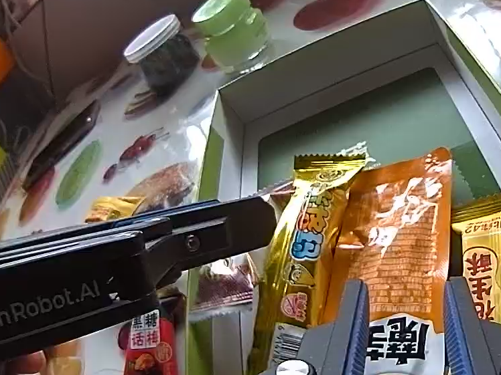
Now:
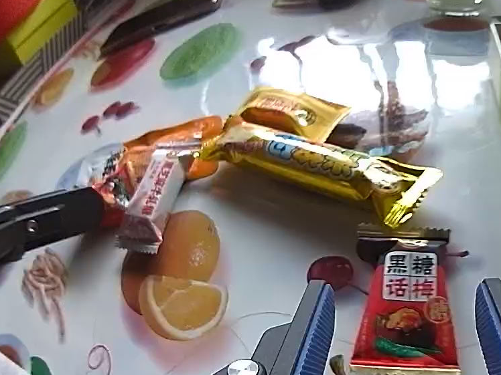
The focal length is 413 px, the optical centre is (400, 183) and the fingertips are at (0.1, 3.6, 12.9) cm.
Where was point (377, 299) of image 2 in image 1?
[128, 349]
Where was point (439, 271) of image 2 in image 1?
[162, 322]
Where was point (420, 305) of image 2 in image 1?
[152, 350]
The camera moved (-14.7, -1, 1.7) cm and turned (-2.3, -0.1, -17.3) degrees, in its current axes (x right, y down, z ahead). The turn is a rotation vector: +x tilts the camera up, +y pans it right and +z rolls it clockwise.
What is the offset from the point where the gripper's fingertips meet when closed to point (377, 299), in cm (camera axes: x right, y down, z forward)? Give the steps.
Match in image 1: (128, 349)
Lens distortion: too large to triangulate
Estimated depth ≈ 14.9 cm
Right of the camera = (x − centre x) × depth ÷ focal length = (377 − 400) × 14.9 ÷ 413 = -0.8 cm
Down from the camera = (y − centre y) × depth ÷ focal length = (299 − 183) × 14.9 ÷ 413 = 4.2 cm
Offset = (right, down, depth) − fingertips = (-0.8, 4.2, 14.9) − (0.1, 3.6, 12.9) = (-0.9, 0.6, 2.0) cm
Between the fingers? no
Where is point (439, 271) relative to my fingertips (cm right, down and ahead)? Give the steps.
Match in image 1: (162, 322)
Lens distortion: too large to triangulate
Estimated depth ≈ 15.6 cm
Right of the camera = (x − centre x) × depth ÷ focal length = (439 − 400) × 15.6 ÷ 413 = 1.5 cm
Down from the camera = (y − centre y) × depth ÷ focal length = (271 − 183) × 15.6 ÷ 413 = 3.3 cm
Offset = (right, down, depth) − fingertips = (1.5, 3.3, 15.6) − (0.1, 3.6, 12.9) = (1.4, -0.3, 2.7) cm
Between the fingers? no
